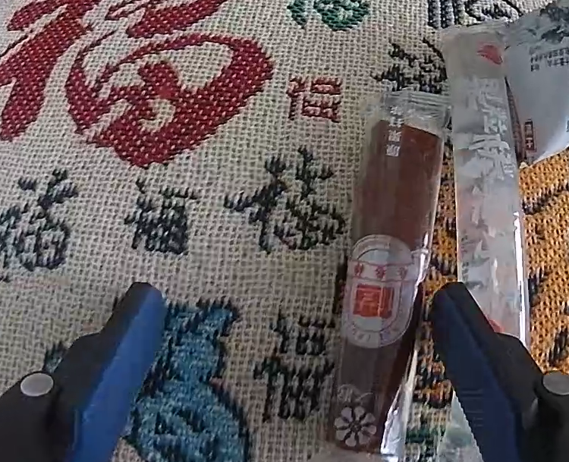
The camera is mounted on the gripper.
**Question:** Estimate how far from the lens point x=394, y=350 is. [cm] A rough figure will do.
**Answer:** approximately 11 centimetres

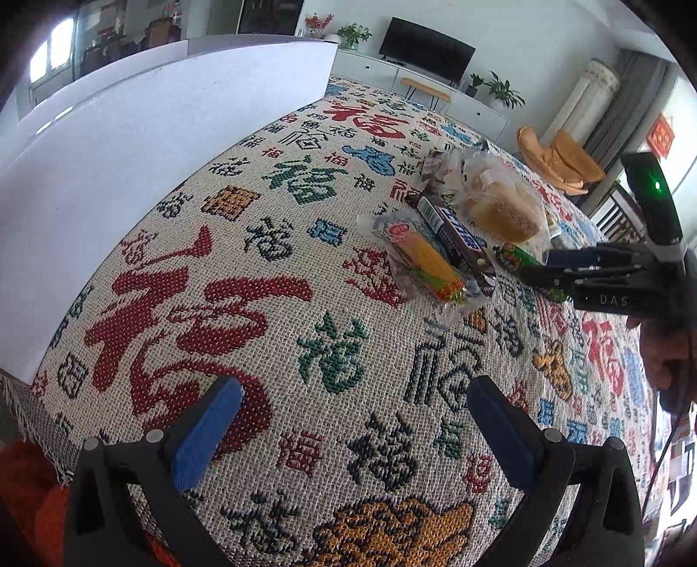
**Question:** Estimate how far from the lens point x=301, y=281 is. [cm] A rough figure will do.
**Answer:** approximately 15 centimetres

